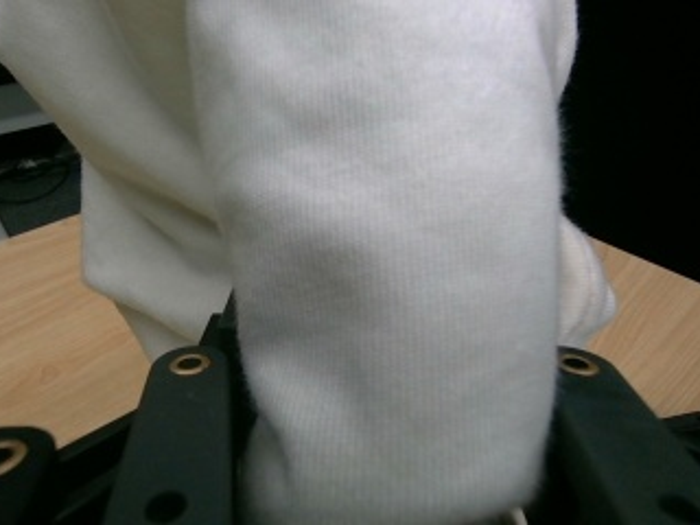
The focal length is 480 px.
| the spot at pixel (324,355) camera range | 2.4in |
| distance from camera to the spot at pixel (327,462) | 2.4in |
| the cloth seen at (370,252) camera distance | 2.2in |
| the spot at pixel (342,462) → the cloth seen at (370,252) length | 1.1in |
| the spot at pixel (38,292) distance from viewpoint | 13.5in |
| deeper of the spot at pixel (22,388) and the spot at pixel (506,158) | The spot at pixel (22,388) |
| line length the spot at pixel (506,158) to the spot at pixel (38,292) | 15.1in |
| depth to the spot at pixel (342,462) | 2.4in |
